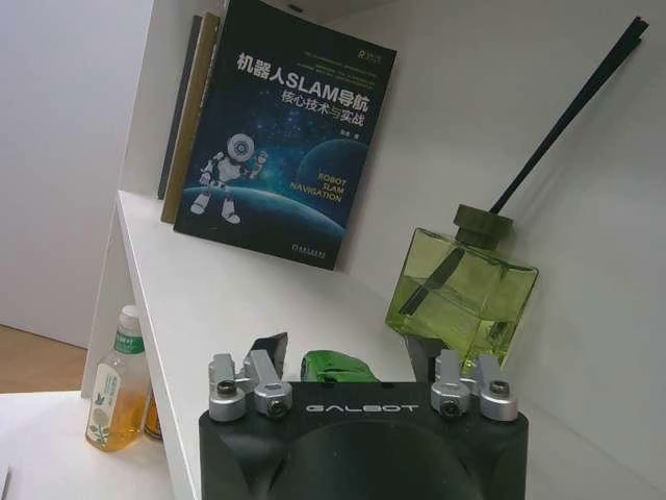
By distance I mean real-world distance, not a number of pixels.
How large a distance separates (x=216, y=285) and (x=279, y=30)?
28.6 centimetres

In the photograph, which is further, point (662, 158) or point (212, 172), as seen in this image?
point (212, 172)

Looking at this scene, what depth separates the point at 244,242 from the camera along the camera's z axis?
46.3 centimetres

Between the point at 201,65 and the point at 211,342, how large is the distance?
1.265 feet

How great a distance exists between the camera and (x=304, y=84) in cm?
44.8

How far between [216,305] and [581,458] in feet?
0.803

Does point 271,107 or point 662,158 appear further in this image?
point 271,107

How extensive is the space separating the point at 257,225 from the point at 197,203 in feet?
0.229

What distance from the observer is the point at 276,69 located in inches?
17.35

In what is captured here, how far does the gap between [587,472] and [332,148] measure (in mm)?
372

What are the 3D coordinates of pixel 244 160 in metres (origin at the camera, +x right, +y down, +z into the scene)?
(-0.094, -0.104, 0.456)

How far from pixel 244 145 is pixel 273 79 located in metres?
0.078

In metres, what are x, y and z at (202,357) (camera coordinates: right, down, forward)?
(-0.070, 0.058, 0.225)

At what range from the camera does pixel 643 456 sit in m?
0.219

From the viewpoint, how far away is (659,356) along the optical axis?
0.714 ft

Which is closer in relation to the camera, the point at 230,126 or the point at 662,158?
the point at 662,158

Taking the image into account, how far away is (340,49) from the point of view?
44.3cm

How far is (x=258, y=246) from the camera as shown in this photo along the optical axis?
0.465 metres

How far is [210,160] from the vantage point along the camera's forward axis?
449mm

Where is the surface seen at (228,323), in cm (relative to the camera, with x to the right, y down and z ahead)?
(-6.7, 4.7, 27.4)

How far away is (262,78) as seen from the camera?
0.441 metres
